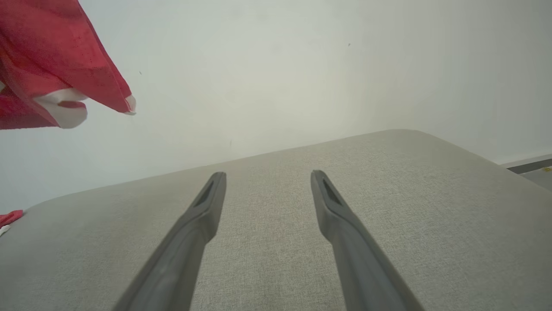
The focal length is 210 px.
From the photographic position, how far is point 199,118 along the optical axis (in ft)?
2.117

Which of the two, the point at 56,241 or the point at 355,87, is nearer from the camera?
the point at 56,241

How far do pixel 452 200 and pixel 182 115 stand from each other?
2.184ft

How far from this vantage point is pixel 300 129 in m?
0.671

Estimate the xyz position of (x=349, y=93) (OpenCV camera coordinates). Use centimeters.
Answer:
(21.4, -23.5, 62.8)

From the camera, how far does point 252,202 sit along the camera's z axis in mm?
325

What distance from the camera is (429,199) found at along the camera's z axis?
27.0 cm

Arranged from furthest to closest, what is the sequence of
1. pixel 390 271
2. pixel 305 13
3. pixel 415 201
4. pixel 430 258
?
pixel 305 13 → pixel 415 201 → pixel 430 258 → pixel 390 271

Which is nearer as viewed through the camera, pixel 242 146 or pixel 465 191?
pixel 465 191

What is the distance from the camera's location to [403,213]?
0.257 m

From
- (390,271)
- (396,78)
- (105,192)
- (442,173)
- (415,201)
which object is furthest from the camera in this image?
(396,78)

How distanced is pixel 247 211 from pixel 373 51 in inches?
22.46

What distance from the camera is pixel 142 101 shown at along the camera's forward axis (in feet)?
2.026

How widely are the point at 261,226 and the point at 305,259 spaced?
0.075m

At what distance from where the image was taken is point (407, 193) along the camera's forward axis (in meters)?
0.286

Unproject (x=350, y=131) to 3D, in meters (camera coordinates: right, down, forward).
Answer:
(0.235, -0.131, 0.678)

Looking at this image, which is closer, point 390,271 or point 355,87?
point 390,271

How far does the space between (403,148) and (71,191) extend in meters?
1.031

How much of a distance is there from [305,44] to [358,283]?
2.095 feet

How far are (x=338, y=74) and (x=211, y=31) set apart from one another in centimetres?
36.4

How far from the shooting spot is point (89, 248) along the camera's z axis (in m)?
0.299

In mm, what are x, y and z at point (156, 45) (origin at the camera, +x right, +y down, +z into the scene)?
(-325, -343, 560)

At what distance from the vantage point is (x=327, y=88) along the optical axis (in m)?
0.621
